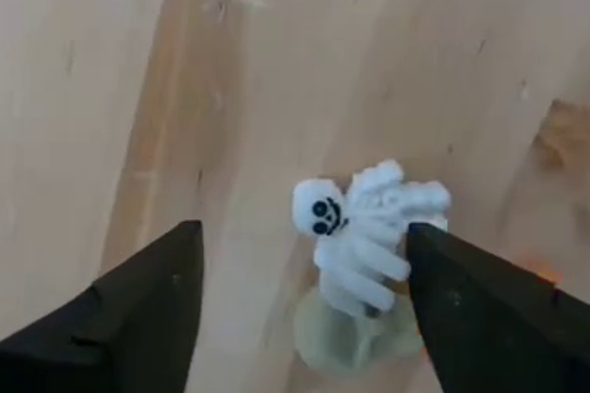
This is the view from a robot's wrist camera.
Give the horizontal offset in the image from the fingertips to the white skeleton at 359,238.
=> 1.3 cm right
From where this photo was taken, how far away is the white skeleton at 359,238?
=> 11.9 cm
